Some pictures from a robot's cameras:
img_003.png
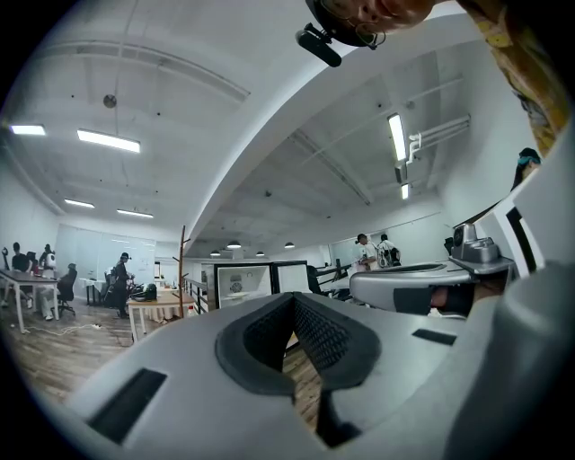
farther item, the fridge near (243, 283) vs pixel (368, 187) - Pixel (368, 187).
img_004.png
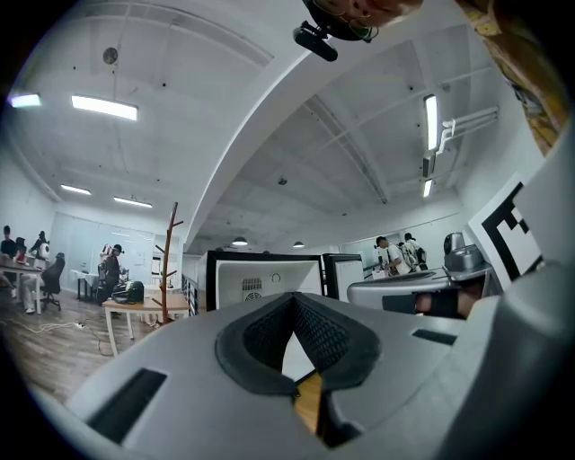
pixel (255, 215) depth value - 4.90 meters.
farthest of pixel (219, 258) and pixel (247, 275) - Pixel (247, 275).
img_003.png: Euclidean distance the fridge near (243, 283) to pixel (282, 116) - 1.24 meters.
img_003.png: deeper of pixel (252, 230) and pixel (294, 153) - Pixel (252, 230).
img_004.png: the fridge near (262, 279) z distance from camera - 0.56 meters.
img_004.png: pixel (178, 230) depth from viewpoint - 3.93 meters.
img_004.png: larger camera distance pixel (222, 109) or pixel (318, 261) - Pixel (222, 109).
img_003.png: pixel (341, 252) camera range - 5.57 meters.
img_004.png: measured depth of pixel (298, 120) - 1.91 meters.
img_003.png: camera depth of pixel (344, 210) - 5.70 meters.
